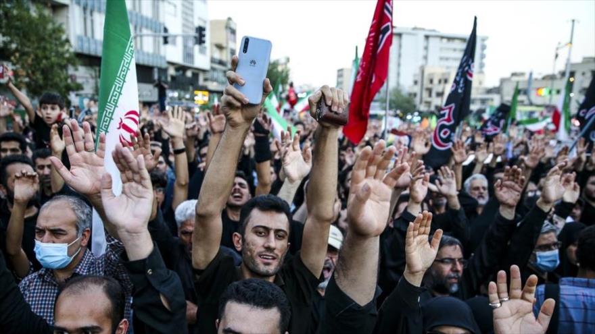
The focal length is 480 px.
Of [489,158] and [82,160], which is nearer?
[82,160]

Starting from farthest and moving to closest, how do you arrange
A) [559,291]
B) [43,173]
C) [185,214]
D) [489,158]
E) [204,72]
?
1. [204,72]
2. [489,158]
3. [43,173]
4. [185,214]
5. [559,291]

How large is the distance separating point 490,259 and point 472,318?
3.72 ft

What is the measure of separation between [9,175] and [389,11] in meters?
4.28

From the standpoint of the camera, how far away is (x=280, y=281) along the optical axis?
8.95 ft

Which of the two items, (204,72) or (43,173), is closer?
(43,173)

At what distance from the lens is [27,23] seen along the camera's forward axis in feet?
62.7

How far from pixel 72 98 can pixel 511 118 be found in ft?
58.5

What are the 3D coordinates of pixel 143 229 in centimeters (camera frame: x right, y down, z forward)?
(-72, 30, 224)

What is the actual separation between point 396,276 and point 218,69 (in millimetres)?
75566

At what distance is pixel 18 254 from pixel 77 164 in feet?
4.40

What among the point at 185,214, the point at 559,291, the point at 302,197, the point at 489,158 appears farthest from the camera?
the point at 489,158

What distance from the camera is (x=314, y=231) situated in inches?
102

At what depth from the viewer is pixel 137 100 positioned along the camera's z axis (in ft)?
11.5

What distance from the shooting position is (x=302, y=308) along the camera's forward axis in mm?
2658

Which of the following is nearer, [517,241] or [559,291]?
[559,291]

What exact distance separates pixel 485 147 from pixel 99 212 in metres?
7.07

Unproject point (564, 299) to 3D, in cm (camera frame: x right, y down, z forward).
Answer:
(157, 78, 280)

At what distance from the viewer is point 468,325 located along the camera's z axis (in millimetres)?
2717

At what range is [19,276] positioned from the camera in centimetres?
336

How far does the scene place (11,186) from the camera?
4.22 metres

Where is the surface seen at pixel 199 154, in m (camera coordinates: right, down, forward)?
(-1.53, -0.19, 7.47)

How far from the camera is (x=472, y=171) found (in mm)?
8609
